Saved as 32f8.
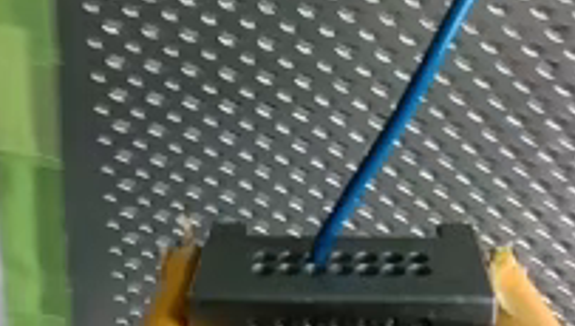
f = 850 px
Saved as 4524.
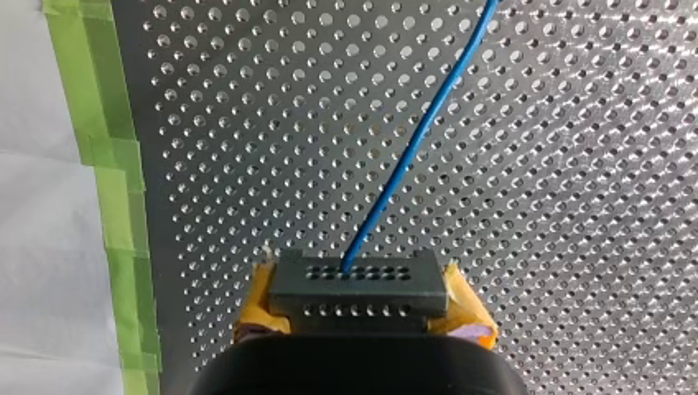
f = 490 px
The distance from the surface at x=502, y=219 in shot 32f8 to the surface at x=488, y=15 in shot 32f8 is 13 cm.
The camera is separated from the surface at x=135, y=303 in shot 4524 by 49 cm.
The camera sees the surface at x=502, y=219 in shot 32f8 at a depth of 47 cm.
